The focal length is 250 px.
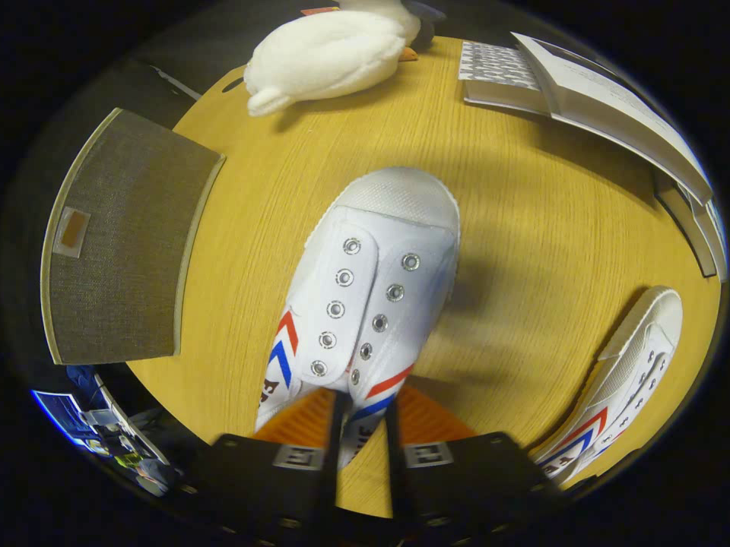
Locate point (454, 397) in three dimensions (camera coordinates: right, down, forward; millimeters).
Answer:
(63, 99, 147)

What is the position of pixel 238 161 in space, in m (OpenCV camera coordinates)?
(-0.147, -0.153, 0.238)

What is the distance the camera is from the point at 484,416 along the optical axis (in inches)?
5.40

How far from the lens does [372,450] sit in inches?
6.24

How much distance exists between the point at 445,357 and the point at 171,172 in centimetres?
30.5

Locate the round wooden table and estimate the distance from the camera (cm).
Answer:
[539, 229], 14.2 cm

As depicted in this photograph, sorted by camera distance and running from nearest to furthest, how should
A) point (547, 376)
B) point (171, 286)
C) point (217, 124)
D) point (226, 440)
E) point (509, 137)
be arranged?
point (226, 440), point (547, 376), point (509, 137), point (171, 286), point (217, 124)

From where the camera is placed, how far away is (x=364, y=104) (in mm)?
198

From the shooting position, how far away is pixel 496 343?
0.473 feet

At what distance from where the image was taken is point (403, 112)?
0.184 m

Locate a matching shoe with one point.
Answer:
(619, 372)

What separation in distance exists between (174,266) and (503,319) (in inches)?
11.99

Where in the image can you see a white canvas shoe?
(367,296)

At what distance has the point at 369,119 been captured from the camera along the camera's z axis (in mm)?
193

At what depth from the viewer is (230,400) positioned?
20.4 centimetres

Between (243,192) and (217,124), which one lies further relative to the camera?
(217,124)

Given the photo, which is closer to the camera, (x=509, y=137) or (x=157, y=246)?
(x=509, y=137)

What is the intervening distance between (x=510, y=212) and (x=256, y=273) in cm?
21.2

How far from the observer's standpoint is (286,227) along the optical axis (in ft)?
0.664

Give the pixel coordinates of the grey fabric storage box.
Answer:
(117, 243)

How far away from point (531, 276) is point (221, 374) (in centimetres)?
29.7
